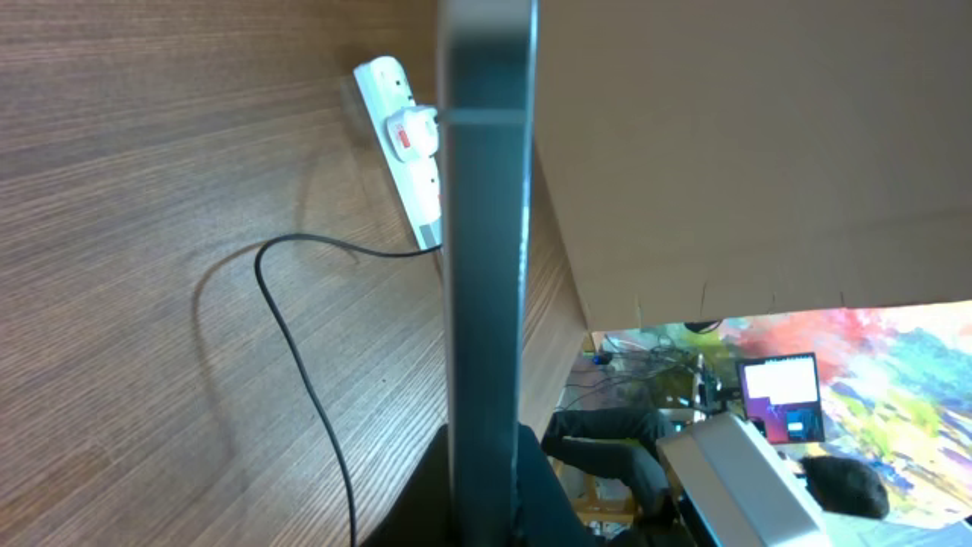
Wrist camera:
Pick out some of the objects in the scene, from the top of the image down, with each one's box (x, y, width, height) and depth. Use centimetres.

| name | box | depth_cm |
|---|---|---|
| white power strip | [354, 56, 88, 193] | 49.0 |
| white power plug | [386, 106, 53, 57] | 47.8 |
| black cable | [608, 346, 85, 17] | 246.2 |

